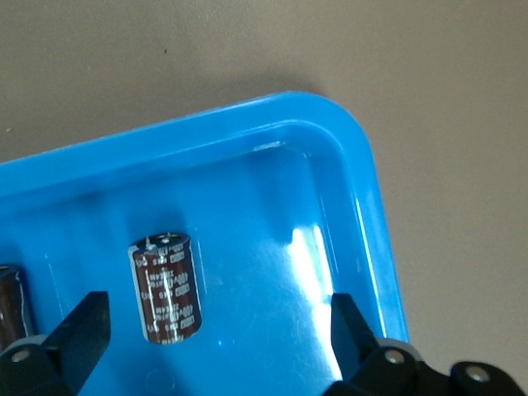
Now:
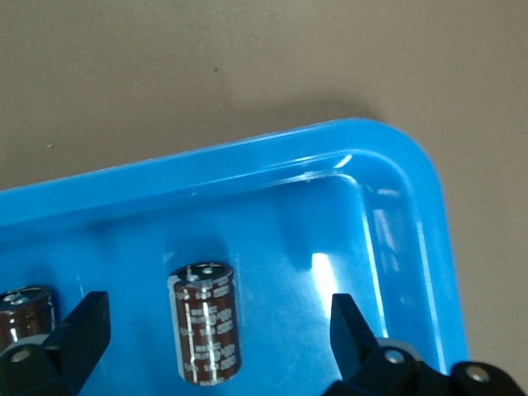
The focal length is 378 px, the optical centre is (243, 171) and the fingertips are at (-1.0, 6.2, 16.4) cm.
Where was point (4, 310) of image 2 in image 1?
out of view
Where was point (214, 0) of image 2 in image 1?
out of view
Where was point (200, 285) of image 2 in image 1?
[157, 252]
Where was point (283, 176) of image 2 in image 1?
[235, 147]
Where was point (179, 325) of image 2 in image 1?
[139, 291]
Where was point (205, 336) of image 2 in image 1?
[164, 298]
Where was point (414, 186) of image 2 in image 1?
[350, 156]
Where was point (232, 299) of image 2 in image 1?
[189, 265]
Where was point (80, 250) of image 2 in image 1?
[45, 229]
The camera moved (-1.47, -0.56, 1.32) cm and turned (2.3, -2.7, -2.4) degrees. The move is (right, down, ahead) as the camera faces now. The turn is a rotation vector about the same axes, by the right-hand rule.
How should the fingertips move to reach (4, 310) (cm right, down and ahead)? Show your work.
Match in image 1: out of view, so can't triangulate
Depth ≈ 16.2 cm
Right of the camera ≈ -10.4 cm
Down from the camera ≈ 6.0 cm
From the fingertips = (right, down, depth) − fingertips = (-10.4, 6.0, 16.2) − (-1.0, 6.2, 16.4) = (-9.4, -0.2, -0.2) cm
Is that point where the fingertips would close? no
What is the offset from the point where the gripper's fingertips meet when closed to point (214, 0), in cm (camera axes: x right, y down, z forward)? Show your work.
Match in image 1: out of view, so can't triangulate
Depth ≈ 17.7 cm
Right of the camera = (x − centre x) × depth / focal length = (214 − 243) × 17.7 / 378 = -1.4 cm
Down from the camera = (y − centre y) × depth / focal length = (0 − 171) × 17.7 / 378 = -8.0 cm
From the fingertips = (right, down, depth) − fingertips = (-1.4, -8.0, 17.7) − (-1.0, 6.2, 16.4) = (-0.4, -14.2, 1.3) cm
Is that point where the fingertips would close? no
